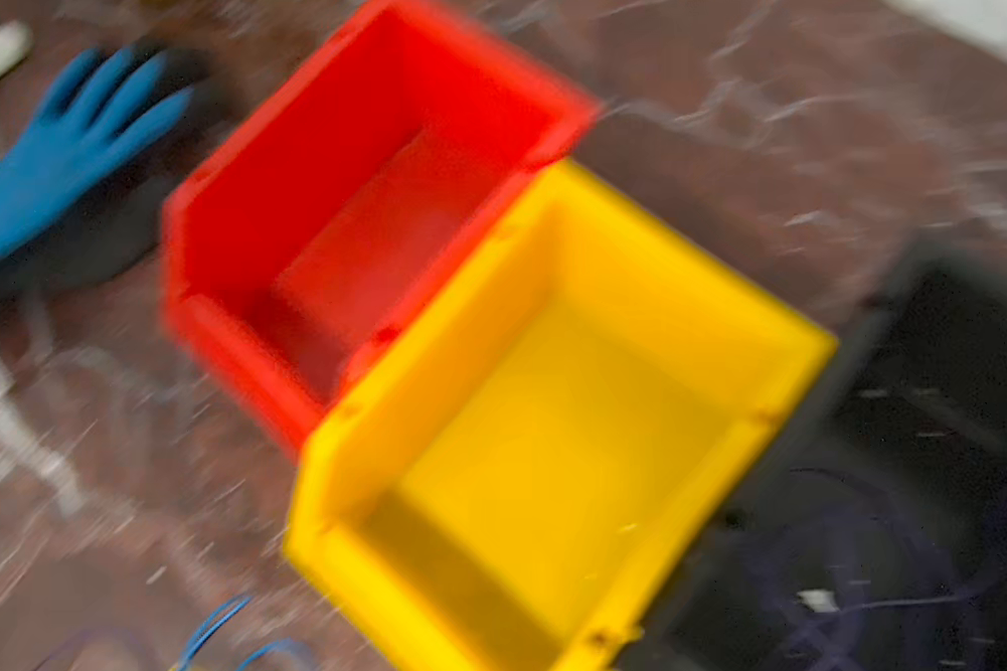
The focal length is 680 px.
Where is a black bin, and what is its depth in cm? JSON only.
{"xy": [987, 430], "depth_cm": 28.2}
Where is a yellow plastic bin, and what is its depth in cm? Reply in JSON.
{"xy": [517, 472], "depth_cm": 31.1}
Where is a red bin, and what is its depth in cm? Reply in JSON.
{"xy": [350, 195], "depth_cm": 36.8}
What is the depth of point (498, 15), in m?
0.399
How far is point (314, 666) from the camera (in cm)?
30.0
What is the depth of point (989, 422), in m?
0.278
